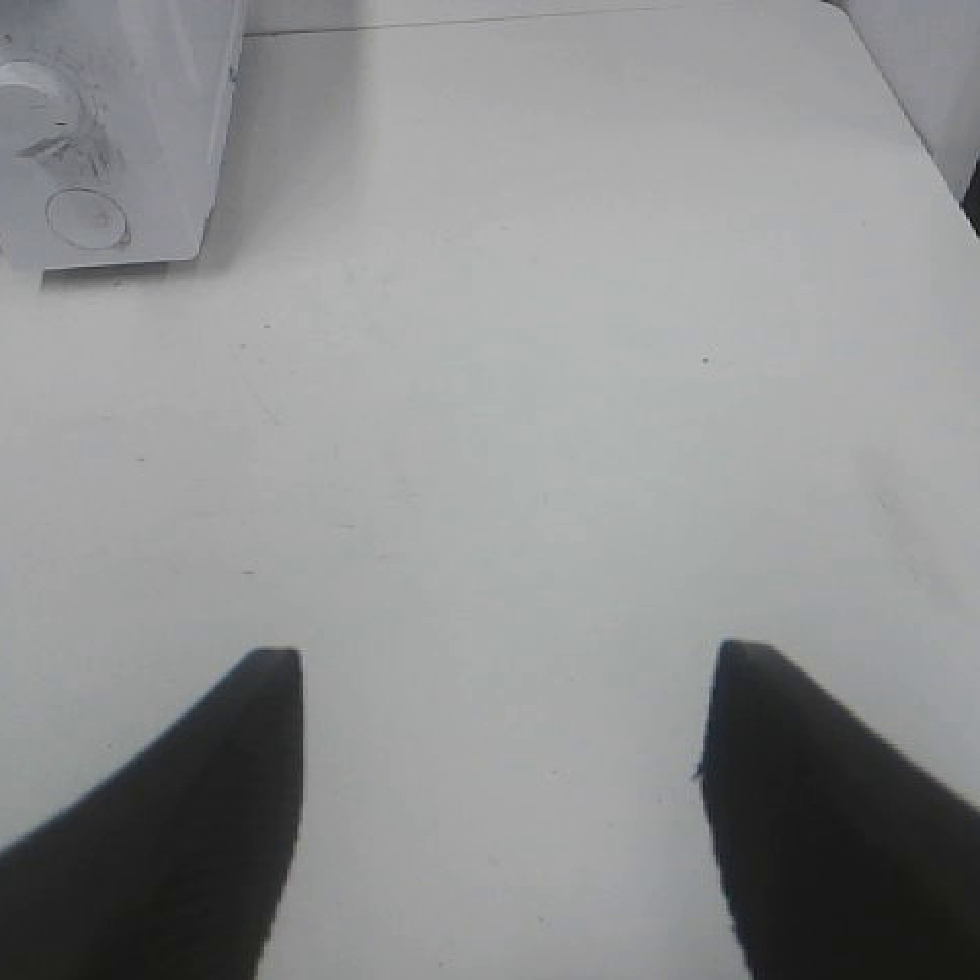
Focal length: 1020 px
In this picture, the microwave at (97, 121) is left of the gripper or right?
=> left
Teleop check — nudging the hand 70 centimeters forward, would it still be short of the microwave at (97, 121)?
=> no
